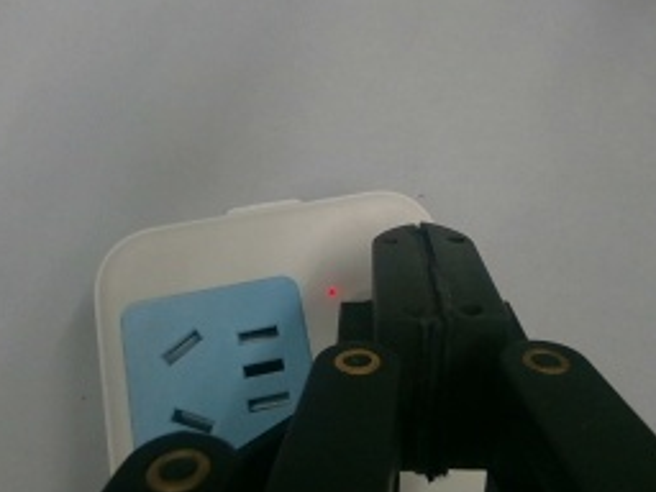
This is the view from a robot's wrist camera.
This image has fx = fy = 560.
Query: For my depth test, please say which of the spot at pixel x=172, y=488 and the spot at pixel x=73, y=283 is the farther object.
Result: spot at pixel x=73, y=283
Query: Quick one: the spot at pixel x=606, y=342 or the spot at pixel x=418, y=370, which is farther out from the camera?
Result: spot at pixel x=606, y=342
Query: distance camera the spot at pixel x=362, y=488
In cm, please. Number only.
Result: 5.0
Query: Give me the depth of the spot at pixel x=178, y=283. In cm, please. Number only.
Result: 11.3
